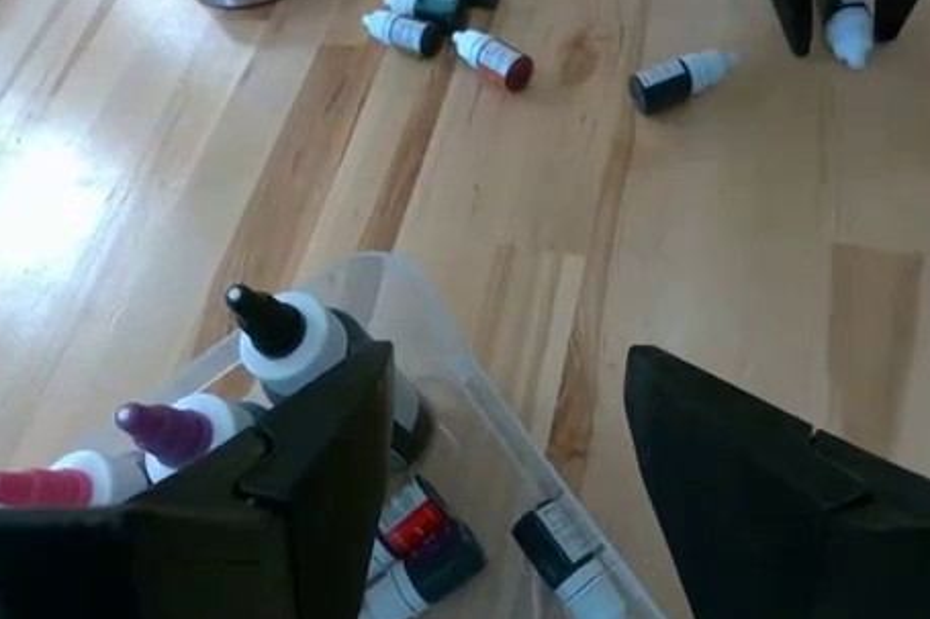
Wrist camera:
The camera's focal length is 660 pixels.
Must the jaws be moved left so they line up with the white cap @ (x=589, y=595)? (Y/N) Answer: N
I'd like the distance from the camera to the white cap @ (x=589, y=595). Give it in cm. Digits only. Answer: 21.2
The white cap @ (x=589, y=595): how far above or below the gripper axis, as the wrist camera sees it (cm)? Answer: down by 11.7
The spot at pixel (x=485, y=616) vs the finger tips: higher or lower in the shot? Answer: lower
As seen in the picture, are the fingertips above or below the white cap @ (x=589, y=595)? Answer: above
